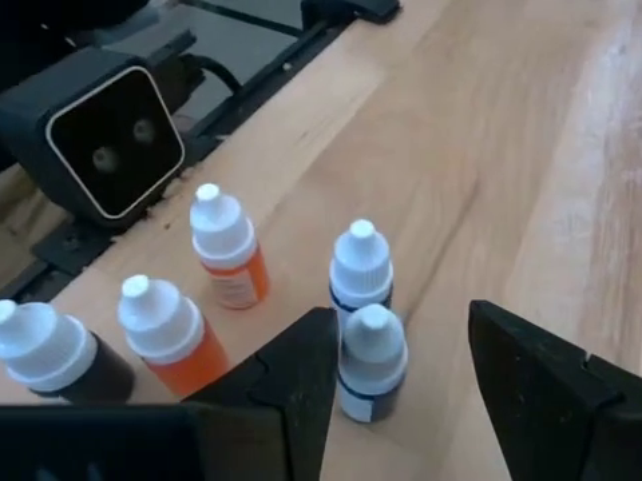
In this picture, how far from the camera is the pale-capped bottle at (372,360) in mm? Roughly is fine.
98 millimeters

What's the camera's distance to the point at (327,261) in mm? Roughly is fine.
161 millimeters

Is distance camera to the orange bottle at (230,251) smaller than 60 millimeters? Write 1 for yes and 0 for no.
0

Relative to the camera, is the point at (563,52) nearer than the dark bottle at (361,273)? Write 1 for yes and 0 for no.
0

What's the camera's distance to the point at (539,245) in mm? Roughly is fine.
160 millimeters

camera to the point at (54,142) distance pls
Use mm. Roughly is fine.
137 millimeters

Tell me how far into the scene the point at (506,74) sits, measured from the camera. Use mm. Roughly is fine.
231 millimeters

